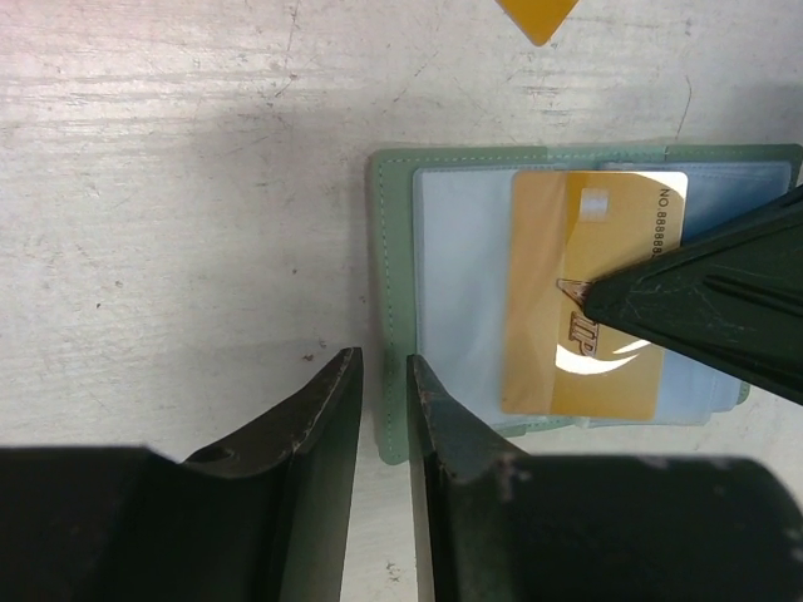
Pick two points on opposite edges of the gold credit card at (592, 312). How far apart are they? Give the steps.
Physical size: about 8.5 cm
Edges: (587, 416), (601, 171)
Size in the image = sqrt((601 - 587)^2 + (416 - 171)^2) = 245 px
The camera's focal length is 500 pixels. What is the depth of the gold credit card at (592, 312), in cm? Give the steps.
Distance from the camera = focal length * physical size / size in the image = 500 * 8.5 / 245 = 17.3 cm
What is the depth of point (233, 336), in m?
0.149
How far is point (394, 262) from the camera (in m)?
0.156
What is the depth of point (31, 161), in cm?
12.1
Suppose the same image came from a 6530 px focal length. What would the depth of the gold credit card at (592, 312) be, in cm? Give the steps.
Distance from the camera = focal length * physical size / size in the image = 6530 * 8.5 / 245 = 226.6 cm
